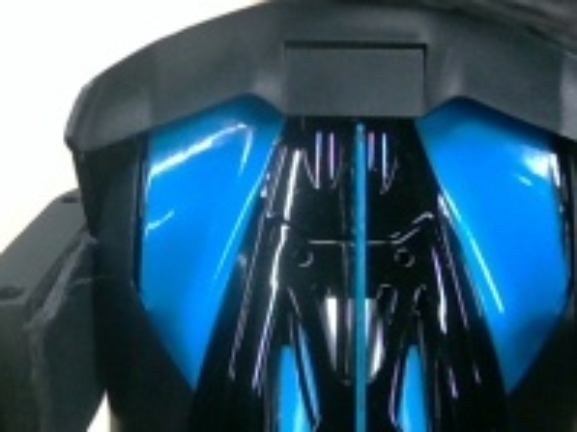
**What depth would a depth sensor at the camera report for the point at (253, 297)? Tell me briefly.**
7.5 cm from the camera.

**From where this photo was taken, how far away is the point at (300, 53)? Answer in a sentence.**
Its depth is about 7.1 cm.

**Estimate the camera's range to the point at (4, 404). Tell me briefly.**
Maybe 6.7 cm.

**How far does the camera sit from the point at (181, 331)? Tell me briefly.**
Around 7.4 cm.

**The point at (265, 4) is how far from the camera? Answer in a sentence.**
It's roughly 7.3 cm from the lens.

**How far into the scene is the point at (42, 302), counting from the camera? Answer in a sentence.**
That's 6.6 cm.

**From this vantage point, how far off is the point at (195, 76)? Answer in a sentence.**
It's about 7.2 cm away.

